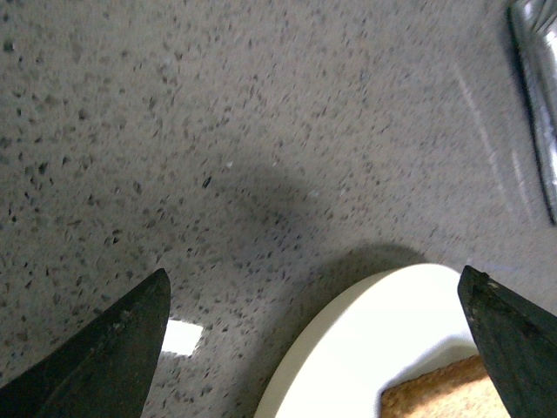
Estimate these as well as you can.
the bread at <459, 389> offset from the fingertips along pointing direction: 1.3 inches.
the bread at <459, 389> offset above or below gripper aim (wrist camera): Down 4.1 inches.
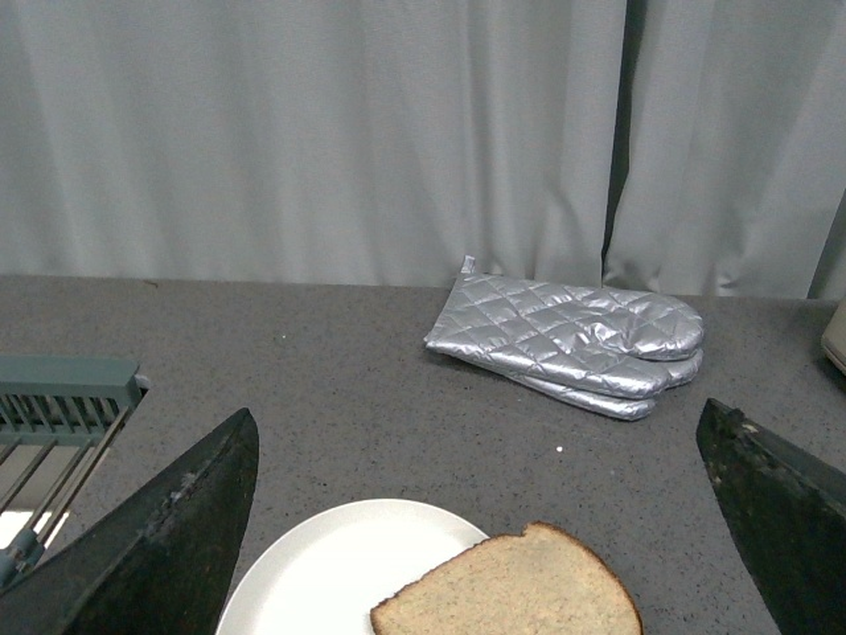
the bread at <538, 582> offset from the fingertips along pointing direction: 4.5 inches.
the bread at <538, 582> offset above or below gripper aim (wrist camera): Down 8.8 inches.
